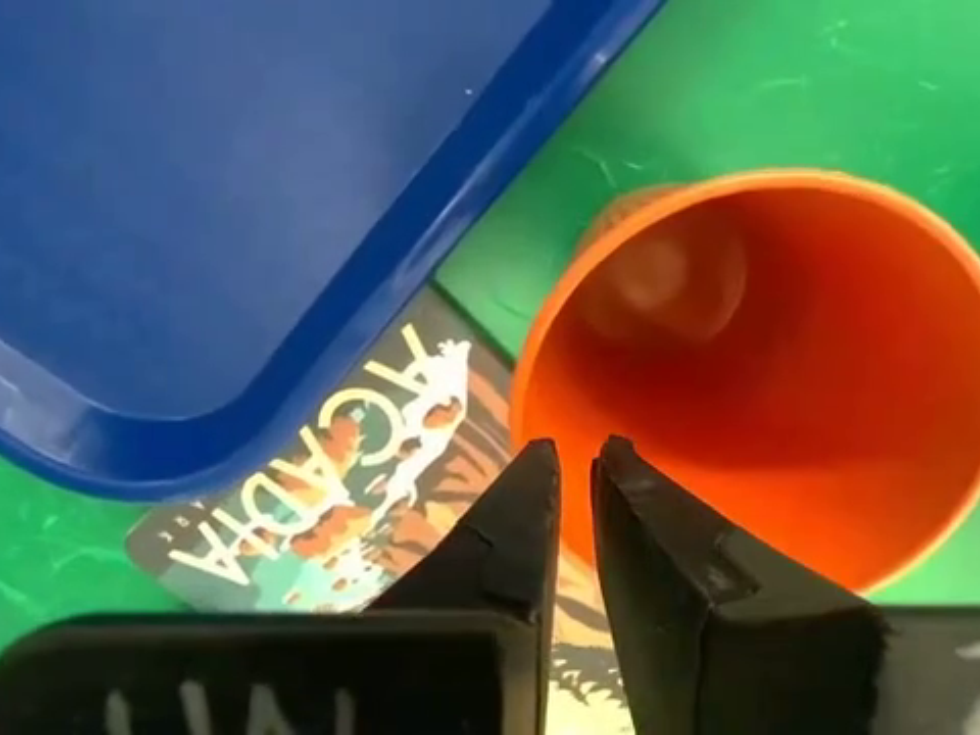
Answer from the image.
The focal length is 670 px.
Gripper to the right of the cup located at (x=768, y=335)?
No
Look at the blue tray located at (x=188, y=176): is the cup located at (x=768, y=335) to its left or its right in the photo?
Right
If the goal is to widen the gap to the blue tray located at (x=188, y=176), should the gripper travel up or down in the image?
Down
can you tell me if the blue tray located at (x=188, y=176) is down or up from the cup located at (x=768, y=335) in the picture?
Up
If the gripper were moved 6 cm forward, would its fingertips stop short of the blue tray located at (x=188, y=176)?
Yes
